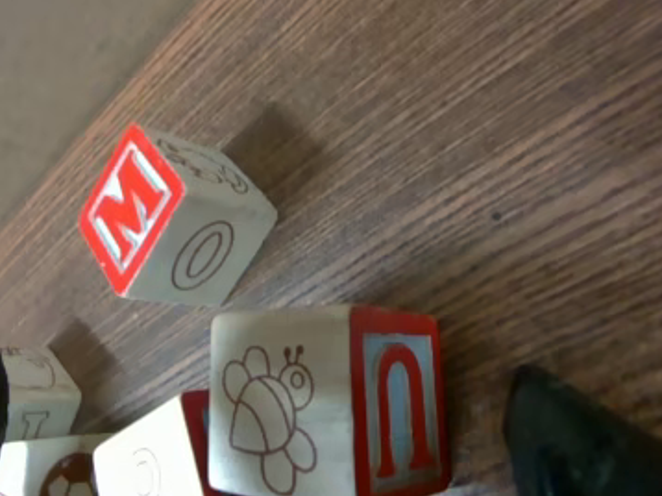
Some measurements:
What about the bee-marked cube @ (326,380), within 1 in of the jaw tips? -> yes
